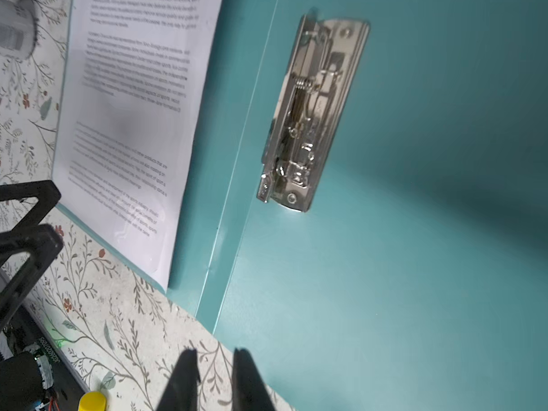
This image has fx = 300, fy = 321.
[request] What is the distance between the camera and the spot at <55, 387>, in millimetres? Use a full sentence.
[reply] The spot at <55, 387> lies at roughly 321 mm from the camera.
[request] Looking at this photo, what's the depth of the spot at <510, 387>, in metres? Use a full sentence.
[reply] Along the camera's viewing axis, the spot at <510, 387> is 0.154 m out.
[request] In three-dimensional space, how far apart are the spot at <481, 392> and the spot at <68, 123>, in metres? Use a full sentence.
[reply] From the spot at <481, 392> to the spot at <68, 123> it is 0.367 m.
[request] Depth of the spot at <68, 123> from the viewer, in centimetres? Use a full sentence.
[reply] The z-distance from the camera to the spot at <68, 123> is 28.3 cm.
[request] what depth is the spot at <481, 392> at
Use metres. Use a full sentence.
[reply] The camera sees the spot at <481, 392> at a depth of 0.158 m.
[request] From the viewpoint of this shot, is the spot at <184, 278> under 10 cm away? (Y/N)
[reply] N.
